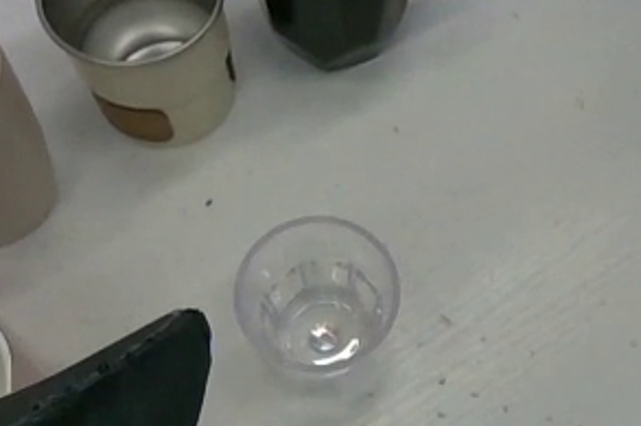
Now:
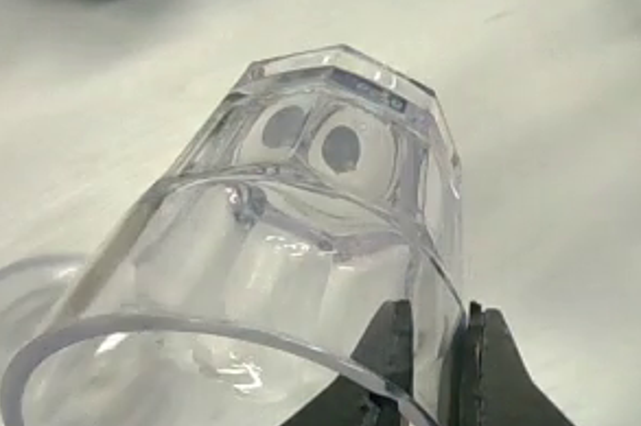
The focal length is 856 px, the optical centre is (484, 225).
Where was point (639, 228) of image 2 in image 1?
out of view
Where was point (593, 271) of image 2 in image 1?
out of view
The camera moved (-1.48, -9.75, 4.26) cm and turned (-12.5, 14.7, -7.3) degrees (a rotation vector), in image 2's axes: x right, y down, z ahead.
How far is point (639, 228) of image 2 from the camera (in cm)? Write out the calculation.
Same point in image 1: out of view, so can't triangulate
Depth: about 43.4 cm
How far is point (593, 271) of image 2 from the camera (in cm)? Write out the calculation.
Same point in image 1: out of view, so can't triangulate
Depth: about 41.9 cm
